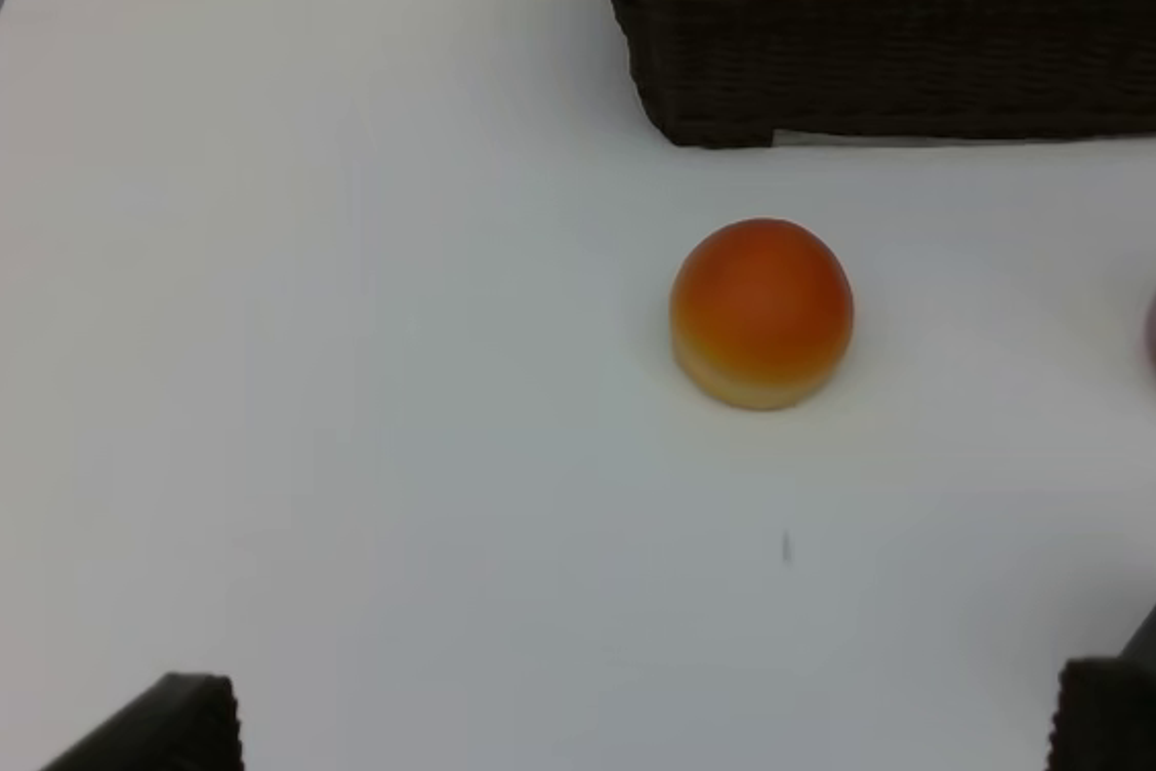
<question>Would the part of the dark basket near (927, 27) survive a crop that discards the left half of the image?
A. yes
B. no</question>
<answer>A</answer>
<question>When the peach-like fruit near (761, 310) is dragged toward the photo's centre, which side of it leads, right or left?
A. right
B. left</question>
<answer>B</answer>
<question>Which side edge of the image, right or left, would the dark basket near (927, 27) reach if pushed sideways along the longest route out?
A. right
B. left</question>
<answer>B</answer>
